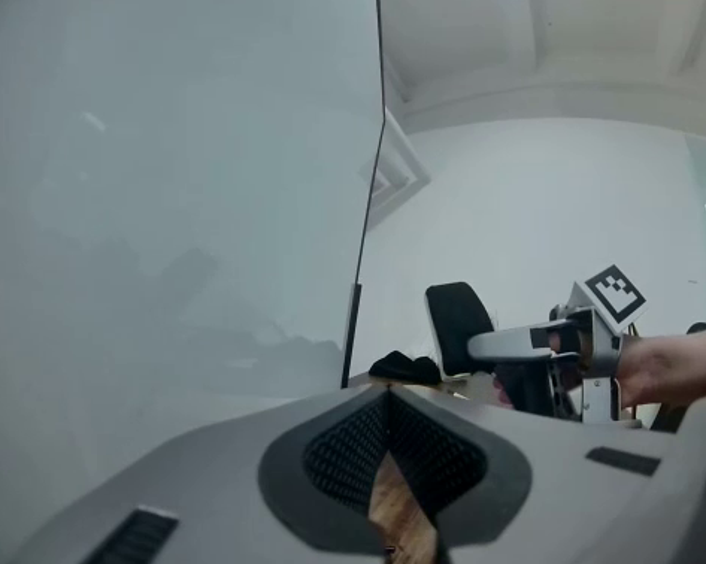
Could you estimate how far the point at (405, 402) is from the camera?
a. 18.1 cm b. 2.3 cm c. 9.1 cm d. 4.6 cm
c

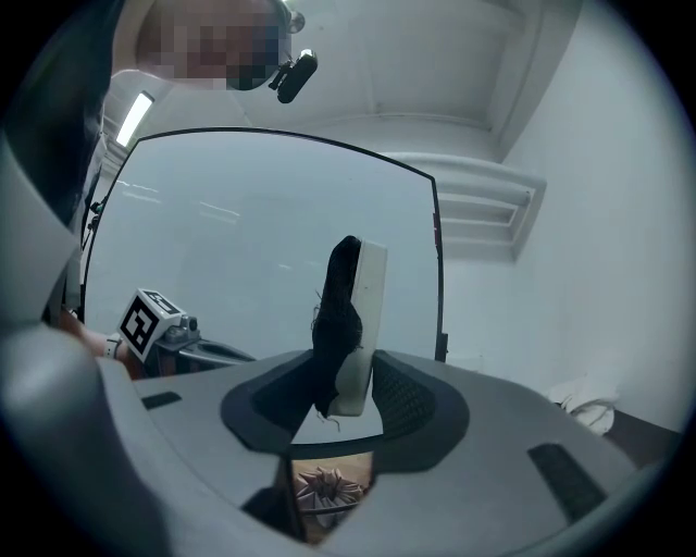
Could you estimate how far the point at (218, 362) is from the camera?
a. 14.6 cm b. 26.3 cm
a

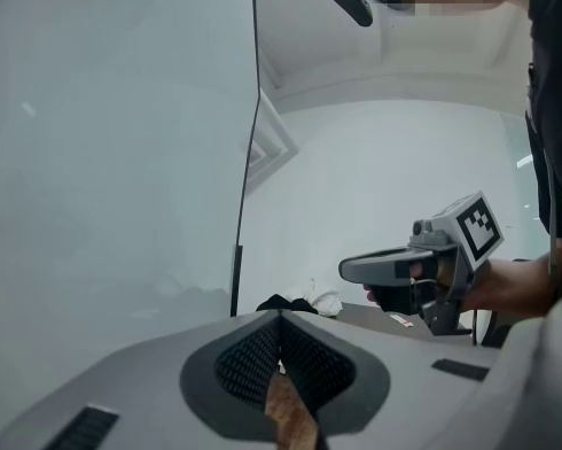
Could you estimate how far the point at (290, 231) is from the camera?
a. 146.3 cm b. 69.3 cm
a

